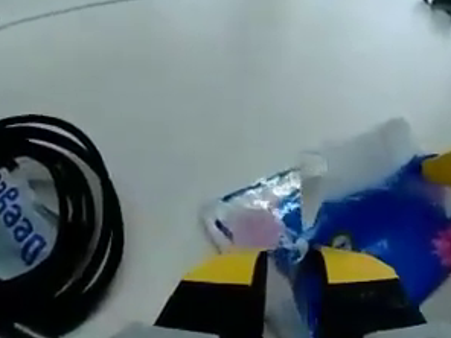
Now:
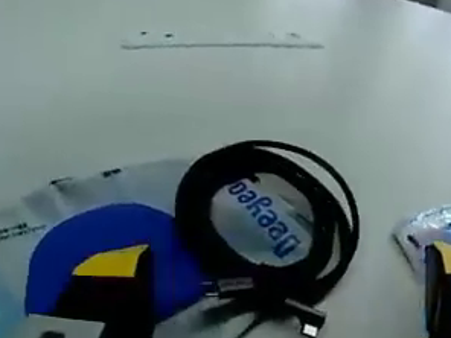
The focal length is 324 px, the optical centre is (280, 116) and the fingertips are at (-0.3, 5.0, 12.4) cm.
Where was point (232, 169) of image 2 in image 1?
out of view
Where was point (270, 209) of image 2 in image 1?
[15, 203]
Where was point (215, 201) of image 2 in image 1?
out of view
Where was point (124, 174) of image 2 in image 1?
out of view
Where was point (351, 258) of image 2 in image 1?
[103, 261]
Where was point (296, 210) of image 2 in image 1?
[40, 201]
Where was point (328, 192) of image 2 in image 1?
[76, 171]
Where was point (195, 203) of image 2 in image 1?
out of view
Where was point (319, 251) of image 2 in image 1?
[60, 256]
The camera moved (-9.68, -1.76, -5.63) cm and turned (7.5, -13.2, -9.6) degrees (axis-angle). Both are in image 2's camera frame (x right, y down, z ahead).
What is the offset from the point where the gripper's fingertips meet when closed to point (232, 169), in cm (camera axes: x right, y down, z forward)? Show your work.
Same point in image 1: out of view, so can't triangulate
Depth by eye ≈ 20.8 cm
Right of the camera = (x - centre x) * depth / focal length = (232 - 280) * 20.8 / 324 = -3.1 cm
Down from the camera = (y - centre y) * depth / focal length = (169 - 116) * 20.8 / 324 = 3.4 cm
Offset = (right, down, depth) - fingertips = (-3.1, 3.4, 20.8) - (-0.3, 5.0, 12.4) = (-2.8, -1.6, 8.4) cm
Would closing now pinch that exact spot? no
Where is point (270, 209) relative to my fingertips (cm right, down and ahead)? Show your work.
Same point in image 1: (15, 203)
Lens distortion: too large to triangulate
Depth by eye ≈ 18.7 cm
Right of the camera = (x - centre x) * depth / focal length = (270 - 280) * 18.7 / 324 = -0.6 cm
Down from the camera = (y - centre y) * depth / focal length = (209 - 116) * 18.7 / 324 = 5.4 cm
Offset = (right, down, depth) - fingertips = (-0.6, 5.4, 18.7) - (-0.3, 5.0, 12.4) = (-0.3, 0.4, 6.3) cm
Would closing now pinch that exact spot? no
